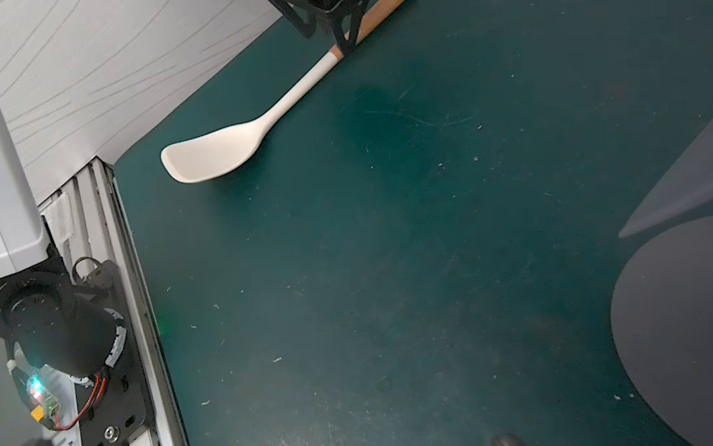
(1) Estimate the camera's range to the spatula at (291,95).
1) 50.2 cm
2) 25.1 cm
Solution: 1) 50.2 cm
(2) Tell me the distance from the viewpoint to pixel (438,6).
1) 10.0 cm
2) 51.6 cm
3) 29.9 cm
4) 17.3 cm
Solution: 2) 51.6 cm
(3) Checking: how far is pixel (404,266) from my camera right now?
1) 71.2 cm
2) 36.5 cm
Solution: 2) 36.5 cm
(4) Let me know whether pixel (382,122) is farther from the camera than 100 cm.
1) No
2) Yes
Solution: 1) No
